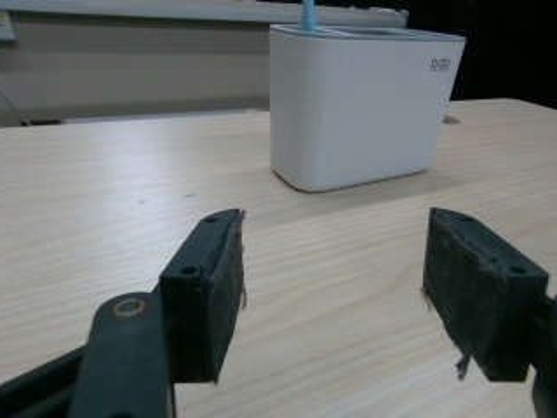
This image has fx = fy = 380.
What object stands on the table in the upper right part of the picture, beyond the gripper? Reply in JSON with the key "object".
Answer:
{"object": "white holder"}
Depth of point 350,209 from the viewer? Give it in millimeters.
Answer:
270
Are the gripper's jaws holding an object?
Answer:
No, there is nothing between the gripper's jaws.
nearer the camera? the holder at 362,105 or point 173,16
Answer:
holder at 362,105
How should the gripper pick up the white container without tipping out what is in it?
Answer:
Grip it firmly by its opposite sides and lift it slowly while keeping it upright.
